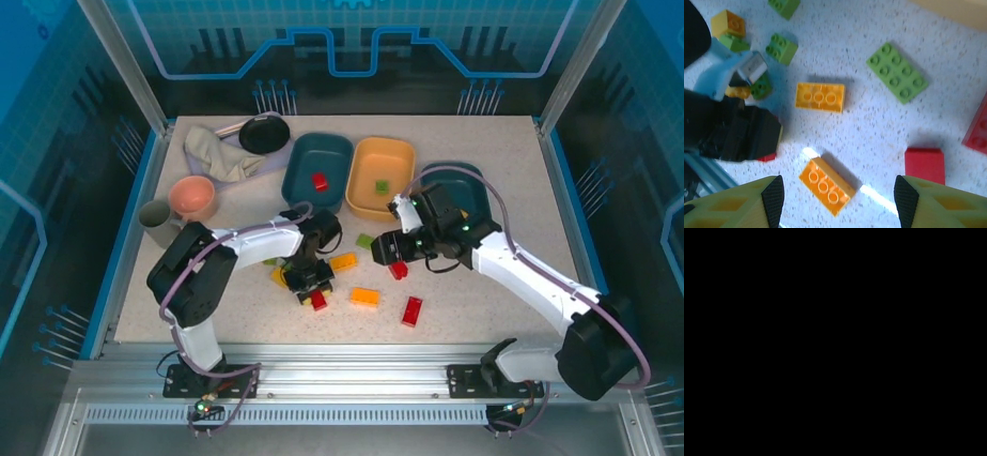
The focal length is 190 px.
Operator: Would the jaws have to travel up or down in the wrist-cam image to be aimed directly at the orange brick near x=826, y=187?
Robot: Down
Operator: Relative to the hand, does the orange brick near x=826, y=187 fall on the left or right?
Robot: Left
